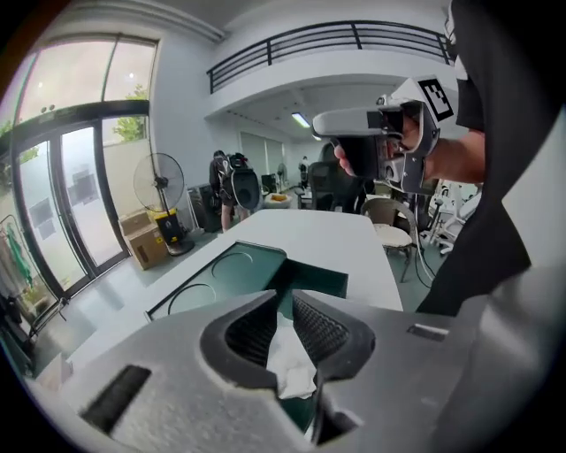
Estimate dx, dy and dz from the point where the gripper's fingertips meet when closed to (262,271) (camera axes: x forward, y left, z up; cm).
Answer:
(12.3, 4.7, -3.0)

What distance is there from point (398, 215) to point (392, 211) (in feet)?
0.339

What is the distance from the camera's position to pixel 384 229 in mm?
1103

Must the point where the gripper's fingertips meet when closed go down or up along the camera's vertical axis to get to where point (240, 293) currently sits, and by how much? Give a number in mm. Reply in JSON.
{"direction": "down", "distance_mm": 53}

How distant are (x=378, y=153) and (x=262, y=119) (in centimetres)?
499.6

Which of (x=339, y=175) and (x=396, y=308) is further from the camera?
(x=339, y=175)

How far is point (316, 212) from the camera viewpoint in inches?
27.37

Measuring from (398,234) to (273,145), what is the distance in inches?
234.08

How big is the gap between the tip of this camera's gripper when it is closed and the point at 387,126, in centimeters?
22.0

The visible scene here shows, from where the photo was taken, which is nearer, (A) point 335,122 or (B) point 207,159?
(A) point 335,122

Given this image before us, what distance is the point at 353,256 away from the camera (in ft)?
1.177

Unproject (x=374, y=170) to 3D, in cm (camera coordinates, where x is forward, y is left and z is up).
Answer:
(17.2, -13.9, 8.4)

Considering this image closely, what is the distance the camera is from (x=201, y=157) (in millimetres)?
2565

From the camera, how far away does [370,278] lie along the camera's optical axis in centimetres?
27.7

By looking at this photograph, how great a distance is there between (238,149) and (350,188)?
3748 millimetres

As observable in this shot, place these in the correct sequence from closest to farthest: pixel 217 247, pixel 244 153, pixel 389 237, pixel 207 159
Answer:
pixel 217 247 → pixel 389 237 → pixel 207 159 → pixel 244 153

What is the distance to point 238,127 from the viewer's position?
3.366 meters

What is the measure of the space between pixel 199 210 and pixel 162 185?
0.848 metres

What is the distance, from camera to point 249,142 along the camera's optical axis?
403.7 cm

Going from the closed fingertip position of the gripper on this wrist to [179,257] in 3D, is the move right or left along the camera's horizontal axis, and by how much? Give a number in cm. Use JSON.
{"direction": "left", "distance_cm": 157.0}

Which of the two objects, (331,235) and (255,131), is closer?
(331,235)

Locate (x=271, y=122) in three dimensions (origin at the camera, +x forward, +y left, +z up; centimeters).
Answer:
(404.6, 44.4, 366.2)

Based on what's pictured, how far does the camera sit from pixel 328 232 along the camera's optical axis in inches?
19.68

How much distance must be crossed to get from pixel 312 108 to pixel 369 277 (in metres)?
4.311

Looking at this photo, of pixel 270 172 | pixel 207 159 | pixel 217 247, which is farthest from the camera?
pixel 270 172

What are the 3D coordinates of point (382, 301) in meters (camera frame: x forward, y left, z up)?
(0.217, -0.206, -0.158)

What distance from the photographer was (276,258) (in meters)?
0.260
